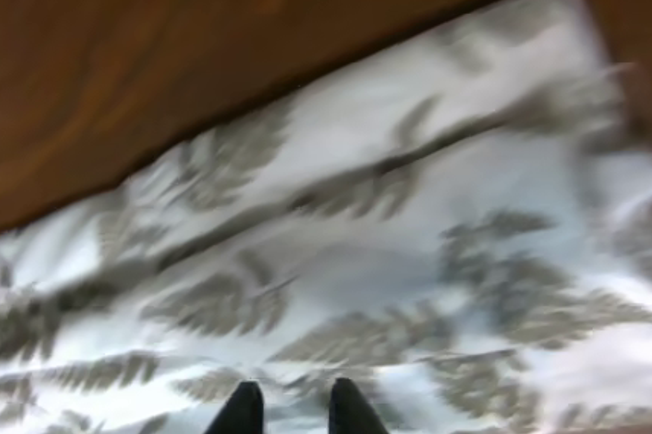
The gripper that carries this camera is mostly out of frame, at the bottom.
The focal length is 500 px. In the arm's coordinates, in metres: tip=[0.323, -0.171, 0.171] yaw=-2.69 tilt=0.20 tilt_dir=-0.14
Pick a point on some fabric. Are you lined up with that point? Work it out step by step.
Fabric: pixel (393, 238)
Spot straight below the gripper: (352, 200)
Gap right in the image ≈ 0.022 m
Gap up in the image ≈ -0.019 m
Image right, in the arm's axes = (cos(yaw), sin(yaw)) = (cos(-2.69), sin(-2.69)) = (-0.900, -0.436)
Image up, in the arm's axes = (-sin(yaw), cos(yaw)) = (0.436, -0.900)
Move = gap right · image right + gap up · image up = 0.022 · (-0.900, -0.436) + (-0.019) · (0.436, -0.900) = (-0.028, 0.008) m
Target = tip + move = (0.323, -0.171) + (-0.028, 0.008) = (0.295, -0.163) m
Length of the move = √((-0.028)² + 0.008²) = 0.029 m
Lined up (within 0.02 m)? 0.029 ≥ 0.02, so no
